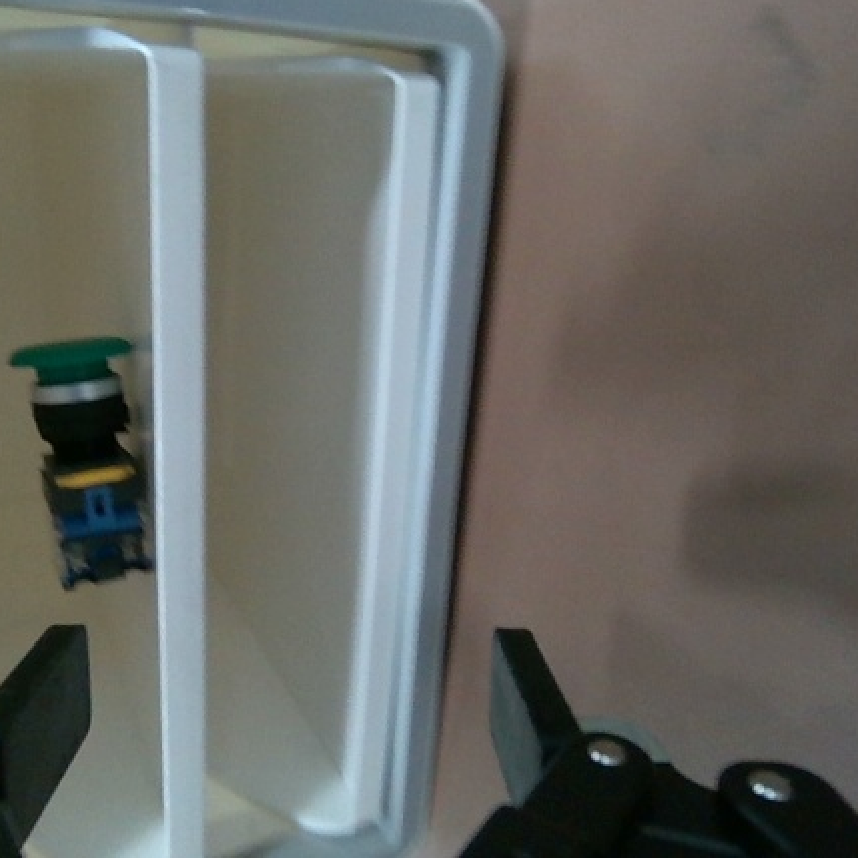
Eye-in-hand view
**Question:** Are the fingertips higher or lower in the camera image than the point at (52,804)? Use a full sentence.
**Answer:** The fingertips are higher in the camera image.

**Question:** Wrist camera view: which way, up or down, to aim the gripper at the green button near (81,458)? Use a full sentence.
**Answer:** Pointing the TCP at the green button near (81,458) means moving it in the image up.

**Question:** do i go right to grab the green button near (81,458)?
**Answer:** no

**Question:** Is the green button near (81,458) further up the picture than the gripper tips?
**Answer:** Yes.

